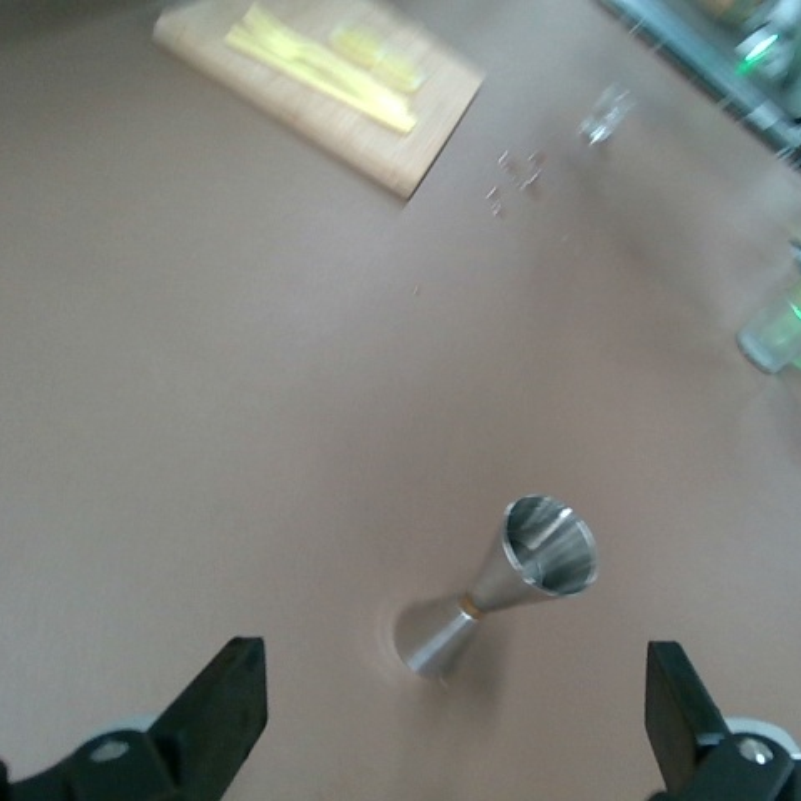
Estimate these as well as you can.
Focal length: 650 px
How far does the hand need to go straight ahead to be even with the jigger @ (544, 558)? No need to be exact.

13 cm

Looking down from my wrist, is the jigger off to my left?

No

